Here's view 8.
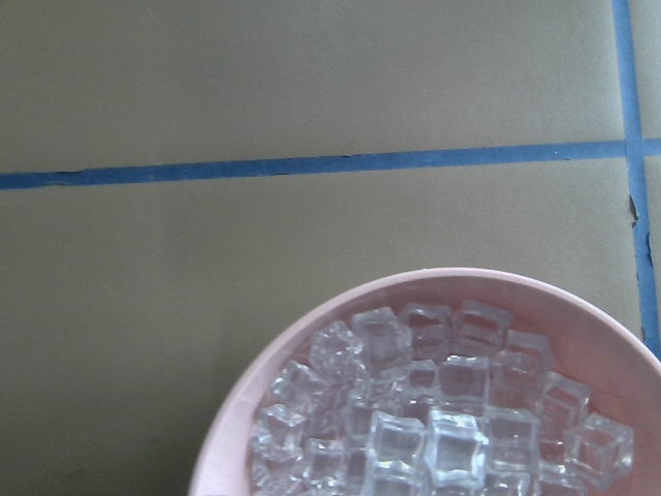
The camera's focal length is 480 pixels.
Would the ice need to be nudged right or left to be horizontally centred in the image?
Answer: left
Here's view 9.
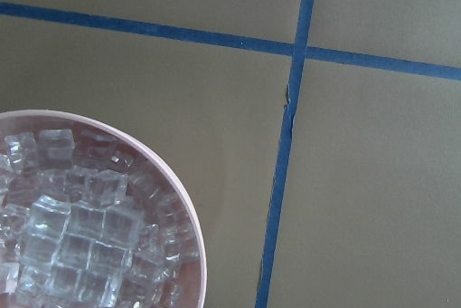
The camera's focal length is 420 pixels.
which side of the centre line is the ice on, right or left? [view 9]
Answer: left
